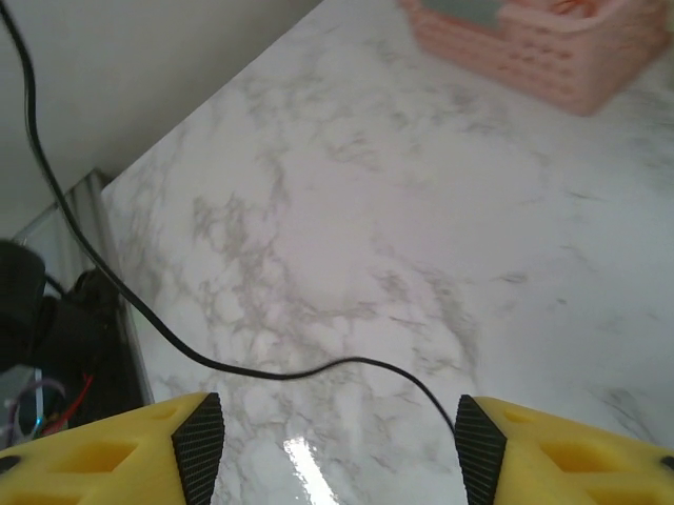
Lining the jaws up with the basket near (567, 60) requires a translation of 5.7 inches right and 2.8 inches up.
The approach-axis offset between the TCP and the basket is 8.8 inches.
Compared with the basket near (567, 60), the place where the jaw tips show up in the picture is lower.
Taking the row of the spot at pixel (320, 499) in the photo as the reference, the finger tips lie above it.
